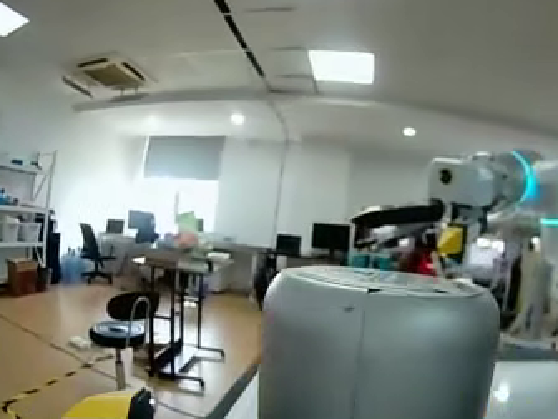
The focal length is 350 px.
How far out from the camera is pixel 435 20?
2146 millimetres

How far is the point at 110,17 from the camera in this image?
2.464 m

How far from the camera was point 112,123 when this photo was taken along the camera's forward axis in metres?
4.949

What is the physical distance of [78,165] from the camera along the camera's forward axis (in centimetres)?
452.7

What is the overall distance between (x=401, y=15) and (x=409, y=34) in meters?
0.258

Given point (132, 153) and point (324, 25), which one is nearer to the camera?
point (324, 25)

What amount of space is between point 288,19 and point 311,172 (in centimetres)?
256.0

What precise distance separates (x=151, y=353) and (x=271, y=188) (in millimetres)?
3186

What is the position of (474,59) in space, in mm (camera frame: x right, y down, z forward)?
(1580, -1351, 2489)

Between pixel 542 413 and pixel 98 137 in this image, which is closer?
pixel 542 413

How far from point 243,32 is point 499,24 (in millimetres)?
2044

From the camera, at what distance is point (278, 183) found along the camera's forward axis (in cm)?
488.8

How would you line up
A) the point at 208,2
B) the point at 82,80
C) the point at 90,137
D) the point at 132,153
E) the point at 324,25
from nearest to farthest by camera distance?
the point at 208,2 → the point at 324,25 → the point at 82,80 → the point at 90,137 → the point at 132,153

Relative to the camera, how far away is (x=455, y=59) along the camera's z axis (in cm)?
256.8

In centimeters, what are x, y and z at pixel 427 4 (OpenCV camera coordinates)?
(92.4, -146.1, 198.4)

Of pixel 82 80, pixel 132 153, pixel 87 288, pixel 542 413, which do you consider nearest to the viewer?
pixel 542 413

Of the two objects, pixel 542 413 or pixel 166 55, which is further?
pixel 166 55

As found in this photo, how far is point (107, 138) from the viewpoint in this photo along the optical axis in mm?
4941

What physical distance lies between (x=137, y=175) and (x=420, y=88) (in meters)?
4.482

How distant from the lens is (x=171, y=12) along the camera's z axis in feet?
8.106

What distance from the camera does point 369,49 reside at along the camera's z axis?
2.773m

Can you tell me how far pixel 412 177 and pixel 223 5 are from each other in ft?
11.066

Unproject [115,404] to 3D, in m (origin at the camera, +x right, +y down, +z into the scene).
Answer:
(-0.049, 0.051, 0.080)
